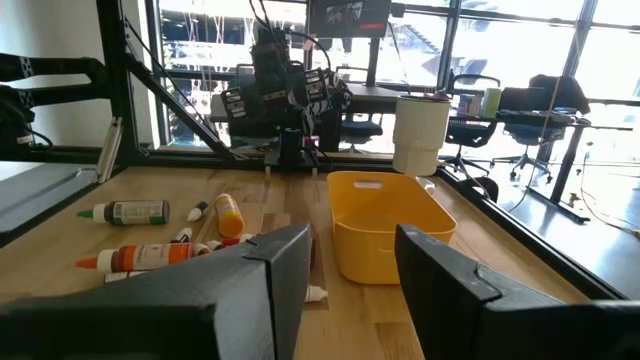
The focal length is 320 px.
approach-axis distance from the gripper tips to the yellow-labelled orange bottle at (227,210) = 12.8 in.
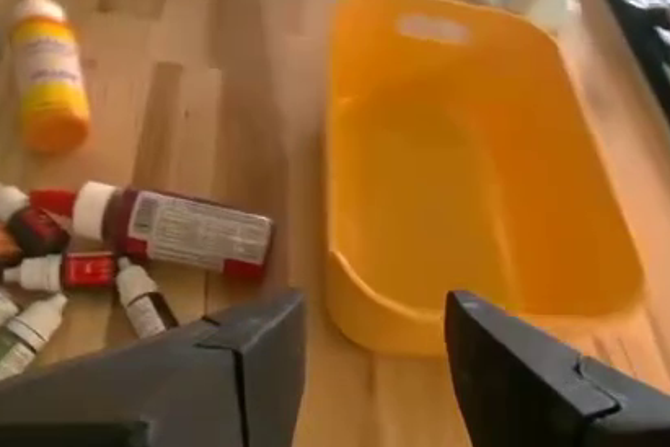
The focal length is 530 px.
approach-axis distance from the gripper tips to the small red bottle at (165,227) = 5.4 in.
